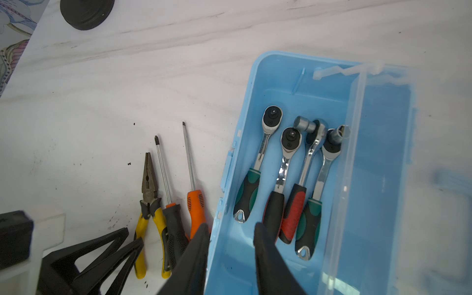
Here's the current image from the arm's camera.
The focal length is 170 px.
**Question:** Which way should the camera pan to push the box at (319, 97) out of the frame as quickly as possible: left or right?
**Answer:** left

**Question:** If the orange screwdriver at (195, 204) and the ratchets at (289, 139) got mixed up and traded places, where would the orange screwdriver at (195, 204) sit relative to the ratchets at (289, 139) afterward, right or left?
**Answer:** right

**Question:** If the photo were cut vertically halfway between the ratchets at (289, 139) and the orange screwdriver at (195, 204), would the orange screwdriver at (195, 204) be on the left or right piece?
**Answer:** left

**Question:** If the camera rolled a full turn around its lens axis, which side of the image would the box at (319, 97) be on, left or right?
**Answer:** right

